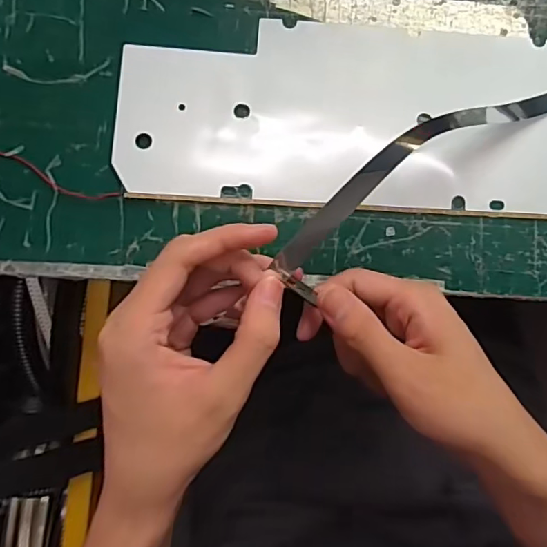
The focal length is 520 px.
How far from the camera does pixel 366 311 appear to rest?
10.84 inches

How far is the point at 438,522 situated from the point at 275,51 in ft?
1.19

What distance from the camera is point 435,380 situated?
0.27 m

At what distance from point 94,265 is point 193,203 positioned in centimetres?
7.0

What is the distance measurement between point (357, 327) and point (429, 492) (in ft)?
0.74

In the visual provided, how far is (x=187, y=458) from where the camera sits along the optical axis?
274 mm

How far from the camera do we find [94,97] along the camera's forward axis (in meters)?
0.34

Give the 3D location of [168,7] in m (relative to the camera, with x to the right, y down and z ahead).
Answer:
(-0.067, -0.171, 0.324)

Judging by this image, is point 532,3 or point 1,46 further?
point 1,46

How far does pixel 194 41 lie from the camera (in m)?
0.32

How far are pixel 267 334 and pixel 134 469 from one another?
82 mm

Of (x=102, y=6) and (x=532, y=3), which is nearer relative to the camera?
(x=532, y=3)

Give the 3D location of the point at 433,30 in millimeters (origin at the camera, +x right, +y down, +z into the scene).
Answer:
(104, -160, 304)

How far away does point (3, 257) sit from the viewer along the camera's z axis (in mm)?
356

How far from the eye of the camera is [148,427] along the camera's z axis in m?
0.27

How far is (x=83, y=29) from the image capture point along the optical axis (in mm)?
334

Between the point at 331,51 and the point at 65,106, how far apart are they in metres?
0.17

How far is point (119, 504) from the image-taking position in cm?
28.4

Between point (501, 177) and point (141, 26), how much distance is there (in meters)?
0.25

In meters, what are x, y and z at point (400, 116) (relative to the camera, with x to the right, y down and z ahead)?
(0.081, -0.101, 0.311)
